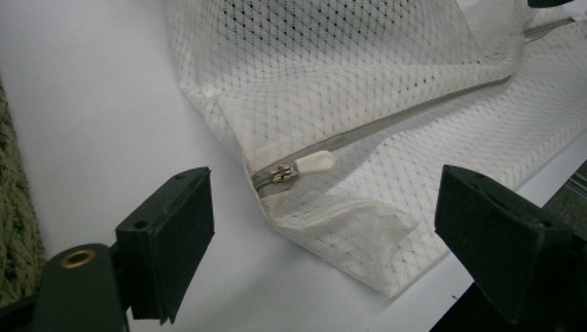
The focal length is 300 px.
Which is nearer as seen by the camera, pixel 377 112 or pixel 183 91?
pixel 377 112

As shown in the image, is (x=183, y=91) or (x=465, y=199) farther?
(x=183, y=91)

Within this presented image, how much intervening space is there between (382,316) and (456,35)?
0.705 ft

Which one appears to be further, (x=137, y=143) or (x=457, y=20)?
(x=457, y=20)

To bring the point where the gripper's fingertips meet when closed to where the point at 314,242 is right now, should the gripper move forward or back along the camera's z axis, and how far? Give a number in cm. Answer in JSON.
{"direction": "forward", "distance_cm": 3.2}

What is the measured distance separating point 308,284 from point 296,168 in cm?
5.4

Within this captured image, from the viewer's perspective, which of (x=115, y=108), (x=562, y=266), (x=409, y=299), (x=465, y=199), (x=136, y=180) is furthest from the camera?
(x=115, y=108)

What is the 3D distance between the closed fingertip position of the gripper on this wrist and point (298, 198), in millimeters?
45

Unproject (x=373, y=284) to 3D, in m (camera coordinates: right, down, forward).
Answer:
(0.036, 0.054, 0.137)

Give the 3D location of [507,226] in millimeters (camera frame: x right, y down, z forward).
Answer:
(49, 14, 68)

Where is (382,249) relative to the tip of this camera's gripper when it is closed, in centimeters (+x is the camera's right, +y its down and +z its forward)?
(3.4, 3.3, 3.2)

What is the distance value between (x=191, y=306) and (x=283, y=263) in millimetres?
44

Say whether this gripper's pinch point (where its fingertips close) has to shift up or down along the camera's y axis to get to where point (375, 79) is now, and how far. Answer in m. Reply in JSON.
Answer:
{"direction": "up", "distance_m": 0.059}

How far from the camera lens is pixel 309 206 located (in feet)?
0.514

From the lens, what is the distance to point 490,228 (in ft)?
0.240

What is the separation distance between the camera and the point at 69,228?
0.484 ft

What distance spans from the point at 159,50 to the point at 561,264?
0.266 meters

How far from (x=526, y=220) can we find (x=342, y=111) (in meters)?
0.112

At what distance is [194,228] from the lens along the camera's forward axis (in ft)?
0.272

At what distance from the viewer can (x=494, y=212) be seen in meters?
0.072

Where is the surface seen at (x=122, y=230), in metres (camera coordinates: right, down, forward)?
(-0.036, 0.014, 0.064)

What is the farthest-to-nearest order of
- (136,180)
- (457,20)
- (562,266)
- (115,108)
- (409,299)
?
(457,20)
(115,108)
(136,180)
(409,299)
(562,266)

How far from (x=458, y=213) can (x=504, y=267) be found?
0.019 metres

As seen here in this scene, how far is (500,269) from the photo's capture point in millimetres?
70

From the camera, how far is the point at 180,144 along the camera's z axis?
0.600 feet

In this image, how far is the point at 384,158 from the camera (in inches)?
7.20

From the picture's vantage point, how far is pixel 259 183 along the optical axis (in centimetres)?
13.8
